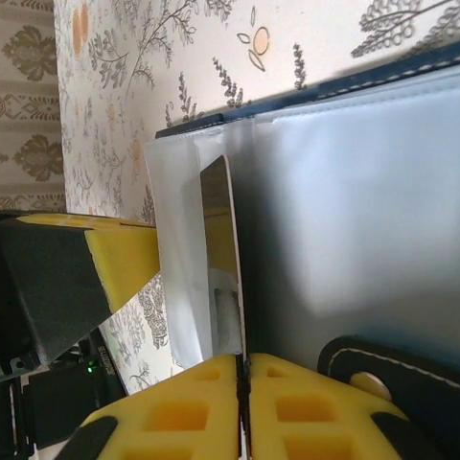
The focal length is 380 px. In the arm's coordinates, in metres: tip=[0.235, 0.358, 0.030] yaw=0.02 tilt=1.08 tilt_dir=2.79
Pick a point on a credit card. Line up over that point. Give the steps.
Credit card: at (234, 241)
Where the gripper would land: (301, 354)
Offset right in the image ≈ -0.010 m
Offset up in the image ≈ 0.031 m
Image right, in the arm's axes = (cos(yaw), sin(yaw)) = (cos(0.02), sin(0.02)) = (1.000, 0.020)
Image up, in the arm's axes = (-sin(yaw), cos(yaw)) = (-0.020, 1.000)
Move = offset right * image right + offset up * image up = -0.010 * (1.000, 0.020) + 0.031 * (-0.020, 1.000) = (-0.011, 0.031) m
Target = tip + move = (0.235, 0.358) + (-0.011, 0.031) = (0.224, 0.389) m
Distance to move = sqrt((-0.011)^2 + 0.031^2) = 0.033 m
Lined up before moving (within 0.02 m)? 0.033 >= 0.02, so no
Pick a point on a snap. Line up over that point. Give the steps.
Snap: at (370, 385)
Where the gripper would land: (301, 354)
Offset right in the image ≈ 0.028 m
Offset up in the image ≈ 0.005 m (measured in the arm's xy plane; from this camera angle, the point appears below the landing spot)
Image right, in the arm's axes = (cos(yaw), sin(yaw)) = (cos(0.02), sin(0.02)) = (1.000, 0.020)
Image up, in the arm's axes = (-sin(yaw), cos(yaw)) = (-0.020, 1.000)
Move = offset right * image right + offset up * image up = 0.028 * (1.000, 0.020) + 0.005 * (-0.020, 1.000) = (0.028, 0.006) m
Target = tip + move = (0.235, 0.358) + (0.028, 0.006) = (0.263, 0.364) m
Distance to move = sqrt(0.028^2 + 0.006^2) = 0.029 m
Lined up before moving (within 0.02 m)? 0.029 >= 0.02, so no
